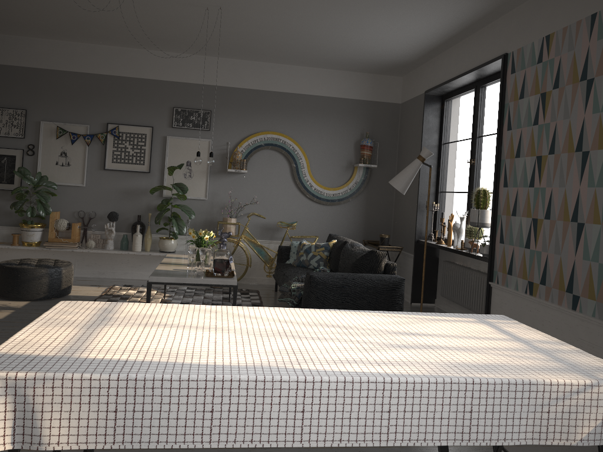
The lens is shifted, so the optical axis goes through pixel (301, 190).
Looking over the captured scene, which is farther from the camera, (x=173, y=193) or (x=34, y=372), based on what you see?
(x=173, y=193)

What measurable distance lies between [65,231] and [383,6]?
4758 millimetres

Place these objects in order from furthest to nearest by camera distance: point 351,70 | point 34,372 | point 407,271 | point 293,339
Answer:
point 351,70 → point 407,271 → point 293,339 → point 34,372

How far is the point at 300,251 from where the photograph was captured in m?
6.09

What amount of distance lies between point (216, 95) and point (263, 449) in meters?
5.18

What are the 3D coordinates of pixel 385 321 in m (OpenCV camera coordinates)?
(0.33, 0.52, 2.05)

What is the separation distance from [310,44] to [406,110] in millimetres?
1794

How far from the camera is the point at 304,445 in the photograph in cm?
136

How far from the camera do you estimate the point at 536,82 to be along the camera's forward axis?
4.16 m

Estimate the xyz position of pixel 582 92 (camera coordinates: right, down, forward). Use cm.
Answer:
(195, -68, 362)

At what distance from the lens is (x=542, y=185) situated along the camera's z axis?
13.1 feet

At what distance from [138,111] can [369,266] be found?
3826 millimetres

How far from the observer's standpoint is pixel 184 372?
52.7 inches

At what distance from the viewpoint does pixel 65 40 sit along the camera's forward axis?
260 inches

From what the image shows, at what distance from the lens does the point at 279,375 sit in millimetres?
1355

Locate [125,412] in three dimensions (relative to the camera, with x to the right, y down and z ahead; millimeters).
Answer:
(-434, 550, 1288)

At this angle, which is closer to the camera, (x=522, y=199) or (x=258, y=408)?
(x=258, y=408)

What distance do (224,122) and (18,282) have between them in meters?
3.13

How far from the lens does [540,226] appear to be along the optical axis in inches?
157

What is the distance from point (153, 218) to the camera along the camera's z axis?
6840 mm

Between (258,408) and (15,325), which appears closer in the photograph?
(258,408)

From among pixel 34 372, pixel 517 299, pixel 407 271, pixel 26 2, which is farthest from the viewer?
pixel 407 271

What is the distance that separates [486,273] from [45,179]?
17.1ft
